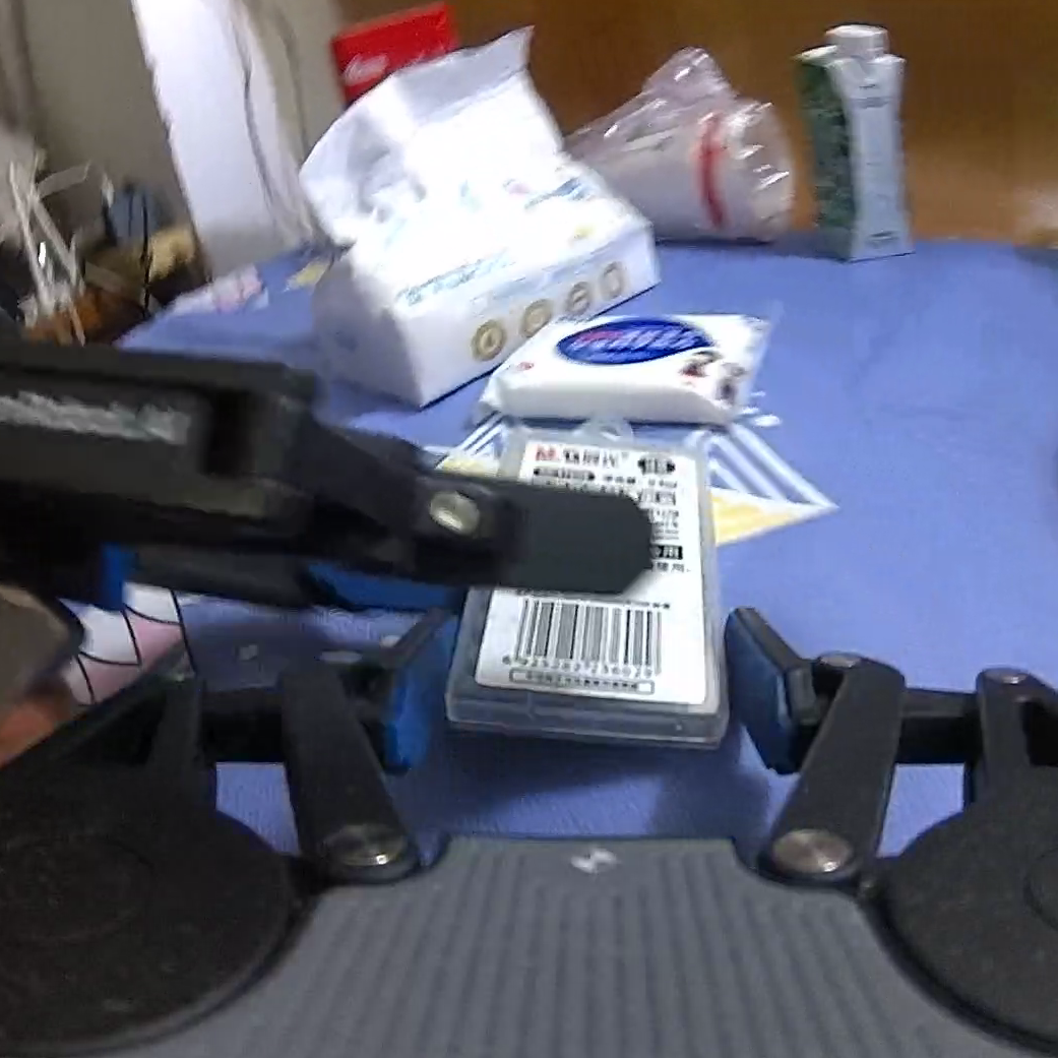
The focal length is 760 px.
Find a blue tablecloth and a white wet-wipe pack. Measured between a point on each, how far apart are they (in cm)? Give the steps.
Blue tablecloth: pixel (962, 606), depth ≈ 15.8 cm
White wet-wipe pack: pixel (637, 369), depth ≈ 25.5 cm
Gap in the image plane ≈ 9.5 cm
Depth gap = 25.5 − 15.8 = 9.7 cm
Straight-line distance = √(gap in the image plane² + depth gap²) = √(9.5² + 9.7²) = 13.6 cm
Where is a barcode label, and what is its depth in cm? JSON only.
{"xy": [586, 637], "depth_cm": 11.7}
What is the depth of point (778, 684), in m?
0.096
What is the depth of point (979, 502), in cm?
18.6
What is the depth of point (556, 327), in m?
0.304
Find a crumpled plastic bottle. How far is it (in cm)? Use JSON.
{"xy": [699, 143], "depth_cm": 40.9}
